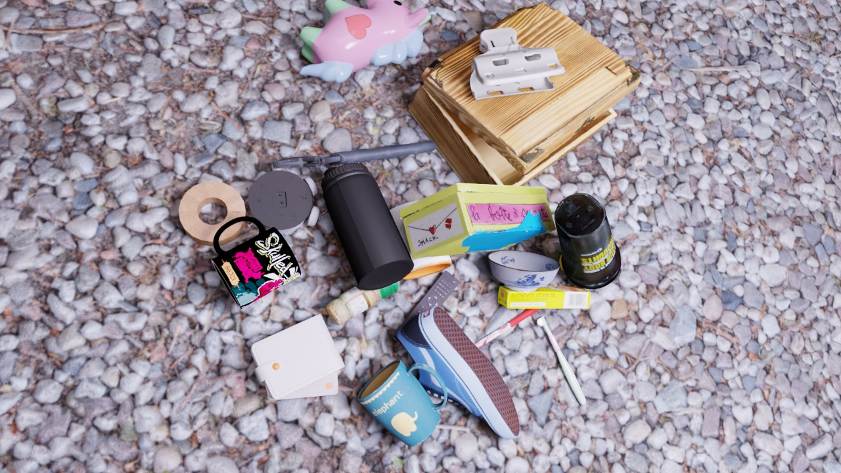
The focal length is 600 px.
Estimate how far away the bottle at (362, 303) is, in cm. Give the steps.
Endpoints: (333, 320), (399, 281)
Physical size ≈ 11.6 cm
Size in the image = sqrt((399 - 333)^2 + (320 - 281)^2) = 77 px
Depth = focal length * physical size / size in the image = 600 * 11.6 / 77 = 90.4 cm
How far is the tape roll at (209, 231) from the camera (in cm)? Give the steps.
Endpoints: (178, 212), (246, 212)
Physical size ≈ 10.1 cm
Size in the image = 246 - 178 = 68 px
Depth = focal length * physical size / size in the image = 600 * 10.1 / 68 = 89.1 cm
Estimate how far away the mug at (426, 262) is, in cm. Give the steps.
Endpoints: (413, 201), (427, 275)
Physical size ≈ 11.8 cm
Size in the image = sqrt((427 - 413)^2 + (275 - 201)^2) = 75 px
Depth = focal length * physical size / size in the image = 600 * 11.8 / 75 = 94.4 cm
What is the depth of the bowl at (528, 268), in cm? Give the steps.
Endpoints: (488, 259), (559, 266)
Physical size ≈ 11.5 cm
Size in the image = sqrt((559 - 488)^2 + (266 - 259)^2) = 71 px
Depth = focal length * physical size / size in the image = 600 * 11.5 / 71 = 97.2 cm
